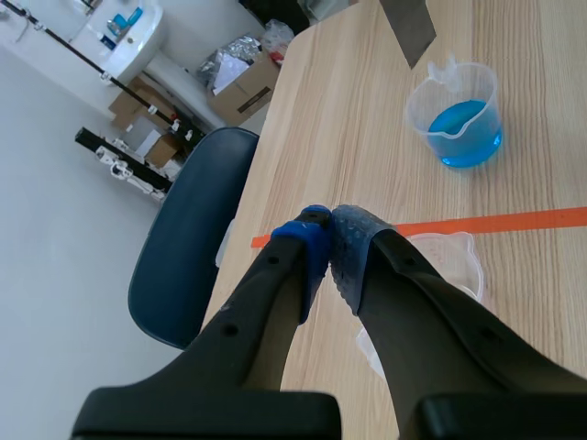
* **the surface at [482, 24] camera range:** 0.51 metres
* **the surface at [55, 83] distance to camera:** 2.21 metres
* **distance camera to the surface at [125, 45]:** 2.14 metres
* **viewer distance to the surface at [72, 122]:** 2.03 metres
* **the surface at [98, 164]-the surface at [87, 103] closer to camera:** the surface at [98, 164]
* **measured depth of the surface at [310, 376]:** 0.42 metres
